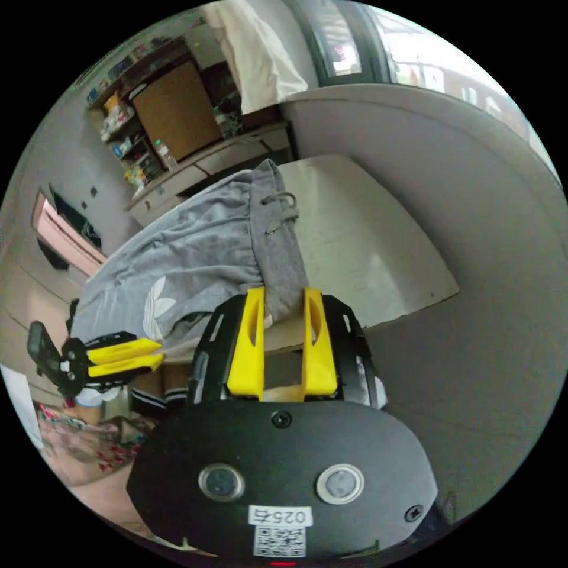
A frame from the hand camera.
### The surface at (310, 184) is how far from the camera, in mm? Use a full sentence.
Looking through the camera, the surface at (310, 184) is about 261mm away.

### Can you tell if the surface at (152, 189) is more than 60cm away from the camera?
yep

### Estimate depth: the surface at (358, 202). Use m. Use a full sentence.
In this image, the depth of the surface at (358, 202) is roughly 0.22m.

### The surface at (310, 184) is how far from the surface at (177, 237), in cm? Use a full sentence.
The straight-line distance between the surface at (177, 237) and the surface at (310, 184) is 27cm.

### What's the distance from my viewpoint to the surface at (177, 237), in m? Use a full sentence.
The surface at (177, 237) has a depth from the camera of 0.27m.

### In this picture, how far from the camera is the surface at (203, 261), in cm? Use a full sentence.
The range from the camera to the surface at (203, 261) is 23cm.

